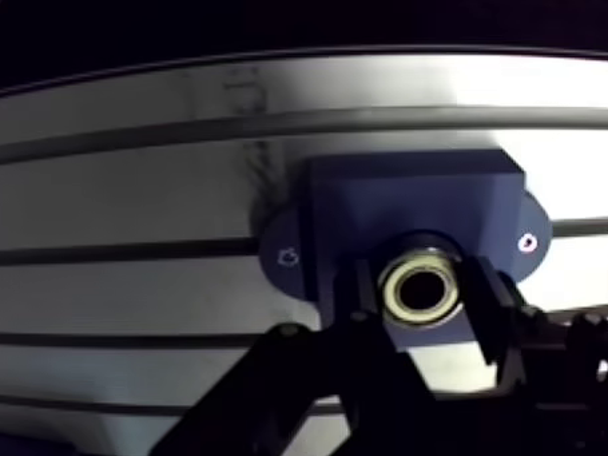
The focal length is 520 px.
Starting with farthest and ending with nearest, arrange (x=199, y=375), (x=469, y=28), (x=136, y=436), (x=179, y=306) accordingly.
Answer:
(x=136, y=436) → (x=199, y=375) → (x=179, y=306) → (x=469, y=28)

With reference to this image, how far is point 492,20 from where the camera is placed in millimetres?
165

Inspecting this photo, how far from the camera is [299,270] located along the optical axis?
7.90 inches

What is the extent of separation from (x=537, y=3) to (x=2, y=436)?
38.2cm

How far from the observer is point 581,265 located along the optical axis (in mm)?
210

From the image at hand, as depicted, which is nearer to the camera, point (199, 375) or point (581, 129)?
point (581, 129)

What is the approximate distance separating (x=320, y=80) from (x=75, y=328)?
0.165 meters

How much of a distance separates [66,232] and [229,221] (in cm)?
7.4

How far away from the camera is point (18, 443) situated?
0.276 m

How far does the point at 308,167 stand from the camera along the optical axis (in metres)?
0.190

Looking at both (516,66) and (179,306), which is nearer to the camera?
(516,66)

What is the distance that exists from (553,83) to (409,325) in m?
0.106

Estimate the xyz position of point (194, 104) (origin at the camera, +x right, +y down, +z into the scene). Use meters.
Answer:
(-0.040, -0.044, 0.179)

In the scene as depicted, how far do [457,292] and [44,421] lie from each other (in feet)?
0.832

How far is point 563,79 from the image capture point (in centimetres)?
17.0

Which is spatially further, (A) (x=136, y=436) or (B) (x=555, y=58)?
(A) (x=136, y=436)

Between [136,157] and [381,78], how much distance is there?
0.096 meters

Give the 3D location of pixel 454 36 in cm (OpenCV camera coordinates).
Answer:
(5.3, -6.8, 16.9)

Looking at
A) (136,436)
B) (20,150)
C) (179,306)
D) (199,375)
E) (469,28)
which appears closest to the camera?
(469,28)

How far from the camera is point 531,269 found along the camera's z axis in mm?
199

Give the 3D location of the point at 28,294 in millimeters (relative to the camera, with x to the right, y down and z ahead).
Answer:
(-134, 32, 223)

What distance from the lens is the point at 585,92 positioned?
17.2 centimetres

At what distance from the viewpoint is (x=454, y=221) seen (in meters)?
0.174
